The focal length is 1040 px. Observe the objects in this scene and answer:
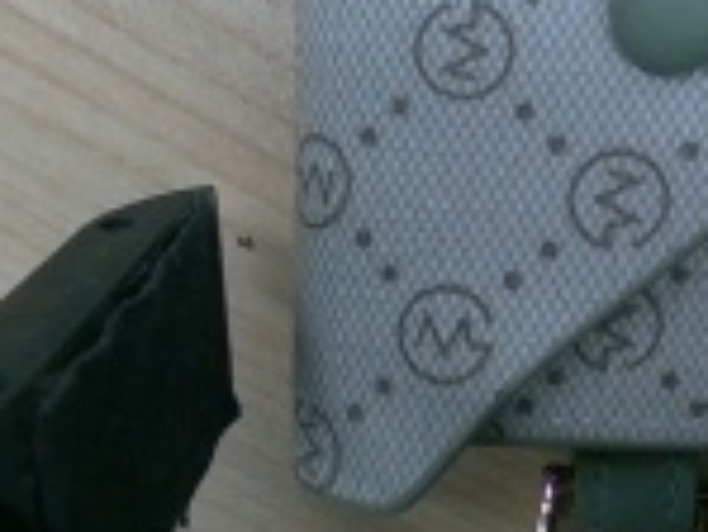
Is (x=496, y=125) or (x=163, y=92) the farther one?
(x=163, y=92)

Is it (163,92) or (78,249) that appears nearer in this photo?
(78,249)

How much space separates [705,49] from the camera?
3.14 inches

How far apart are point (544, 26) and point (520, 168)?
0.012m

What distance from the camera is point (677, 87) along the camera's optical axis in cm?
8.2

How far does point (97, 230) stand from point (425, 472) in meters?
0.034

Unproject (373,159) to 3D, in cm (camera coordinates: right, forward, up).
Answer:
(0.2, 8.9, 0.9)

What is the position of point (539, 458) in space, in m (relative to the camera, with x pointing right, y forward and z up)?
(0.021, 0.115, -0.021)

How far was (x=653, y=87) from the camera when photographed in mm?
82

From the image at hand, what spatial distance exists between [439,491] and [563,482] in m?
0.017

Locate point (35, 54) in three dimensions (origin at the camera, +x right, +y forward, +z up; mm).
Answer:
(-34, 118, 23)

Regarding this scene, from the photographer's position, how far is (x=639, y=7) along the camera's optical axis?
0.264ft

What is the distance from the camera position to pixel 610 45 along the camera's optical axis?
0.271 feet

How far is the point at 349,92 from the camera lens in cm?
9.0

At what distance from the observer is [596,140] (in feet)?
0.275

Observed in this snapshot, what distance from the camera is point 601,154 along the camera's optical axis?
8.4 cm

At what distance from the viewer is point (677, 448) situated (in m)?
0.093

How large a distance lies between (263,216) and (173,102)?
0.052 ft
